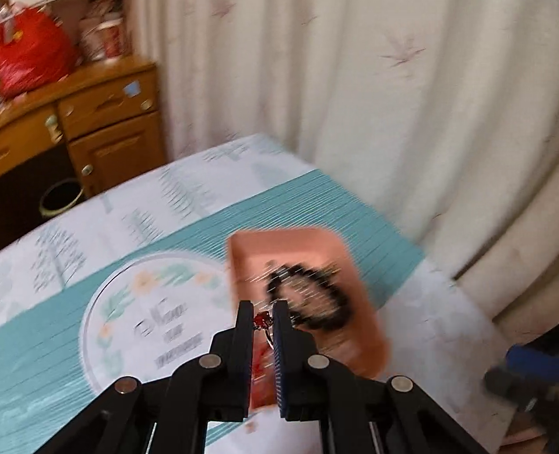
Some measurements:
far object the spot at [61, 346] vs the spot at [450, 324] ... the spot at [450, 324]
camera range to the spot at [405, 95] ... 29 cm
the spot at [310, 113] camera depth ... 48 cm
